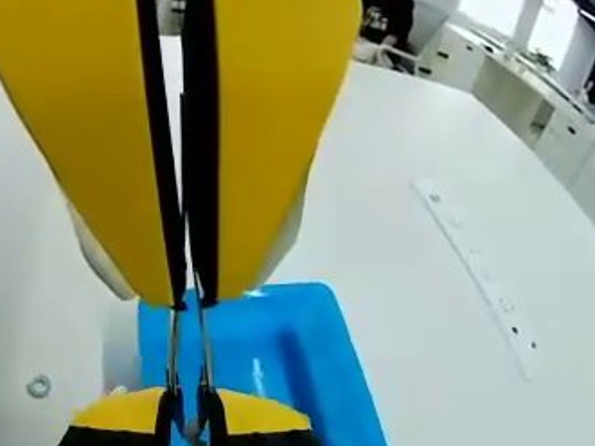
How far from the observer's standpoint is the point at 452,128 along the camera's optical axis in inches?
28.18

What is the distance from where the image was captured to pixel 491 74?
2549mm

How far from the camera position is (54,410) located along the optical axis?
0.560 feet

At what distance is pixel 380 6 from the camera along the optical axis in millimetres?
1976

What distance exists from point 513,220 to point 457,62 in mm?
2921

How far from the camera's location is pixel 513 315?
0.37 metres

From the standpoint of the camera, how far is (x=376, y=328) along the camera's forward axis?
30.4 centimetres

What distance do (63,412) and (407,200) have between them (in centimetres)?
41.4

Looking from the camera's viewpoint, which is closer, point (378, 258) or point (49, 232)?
point (49, 232)

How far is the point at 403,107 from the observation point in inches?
27.86

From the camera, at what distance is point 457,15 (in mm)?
3832

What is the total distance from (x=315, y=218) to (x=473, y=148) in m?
0.47

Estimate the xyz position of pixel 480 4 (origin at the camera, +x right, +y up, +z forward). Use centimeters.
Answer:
(250.5, 261.8, 382.2)

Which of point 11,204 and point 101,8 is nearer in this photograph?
point 101,8

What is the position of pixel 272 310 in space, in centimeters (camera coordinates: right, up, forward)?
(-1.5, -5.7, 24.4)

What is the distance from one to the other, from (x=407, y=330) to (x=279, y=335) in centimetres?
12.1

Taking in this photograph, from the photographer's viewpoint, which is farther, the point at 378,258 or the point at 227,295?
the point at 378,258

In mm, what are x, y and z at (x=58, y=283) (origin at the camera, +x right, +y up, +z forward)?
(-169, -45, 232)

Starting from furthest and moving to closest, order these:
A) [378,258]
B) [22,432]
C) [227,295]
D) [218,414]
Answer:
[378,258], [22,432], [218,414], [227,295]

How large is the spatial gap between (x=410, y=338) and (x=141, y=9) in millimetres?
319

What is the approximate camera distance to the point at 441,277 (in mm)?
375

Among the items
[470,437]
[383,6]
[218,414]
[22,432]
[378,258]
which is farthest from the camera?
[383,6]

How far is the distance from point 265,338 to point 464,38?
3.30 m
